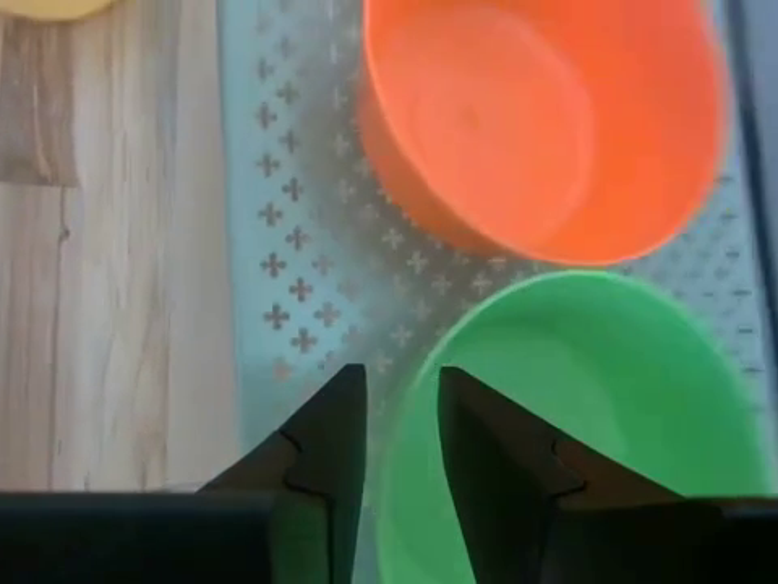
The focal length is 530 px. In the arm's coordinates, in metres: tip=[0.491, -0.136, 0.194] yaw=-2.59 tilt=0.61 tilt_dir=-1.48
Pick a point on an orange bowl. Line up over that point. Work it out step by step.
Orange bowl: at (543, 120)
Spot straight below the gripper: (268, 389)
Gap right in the image: about 0.075 m
Gap up in the image: about 0.097 m
Image right, in the arm's axes = (cos(yaw), sin(yaw)) = (cos(-2.59), sin(-2.59)) = (-0.852, -0.524)
Image up, in the arm's axes = (-sin(yaw), cos(yaw)) = (0.524, -0.852)
Move = gap right * image right + gap up * image up = 0.075 * (-0.852, -0.524) + 0.097 * (0.524, -0.852) = (-0.013, -0.122) m
Goal = tip + move = (0.491, -0.136) + (-0.013, -0.122) = (0.478, -0.258) m
Distance to move = sqrt((-0.013)^2 + (-0.122)^2) = 0.123 m
Lined up before the move (within 0.02 m)? 0.123 >= 0.02, so no
